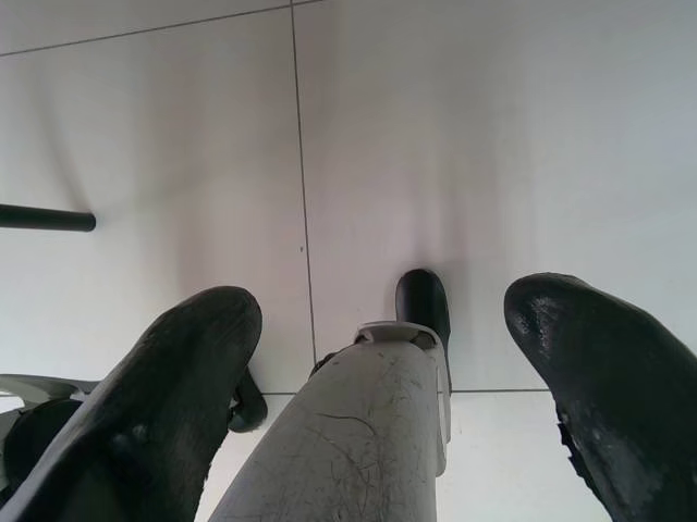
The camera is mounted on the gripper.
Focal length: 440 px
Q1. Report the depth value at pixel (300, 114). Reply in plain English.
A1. 26.4 inches.

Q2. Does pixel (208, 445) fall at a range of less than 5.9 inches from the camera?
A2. Yep.

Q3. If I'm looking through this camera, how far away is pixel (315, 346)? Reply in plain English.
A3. I'd estimate 26.5 inches.

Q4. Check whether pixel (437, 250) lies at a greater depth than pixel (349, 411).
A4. Yep.

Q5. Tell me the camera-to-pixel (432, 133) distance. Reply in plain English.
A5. 24.7 inches from the camera.

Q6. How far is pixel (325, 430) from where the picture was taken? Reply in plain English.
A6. Around 5.8 inches.

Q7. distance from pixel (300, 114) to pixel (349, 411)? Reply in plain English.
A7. It's about 23.0 inches.

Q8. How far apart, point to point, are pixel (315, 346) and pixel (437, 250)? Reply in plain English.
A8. About 9.2 inches.

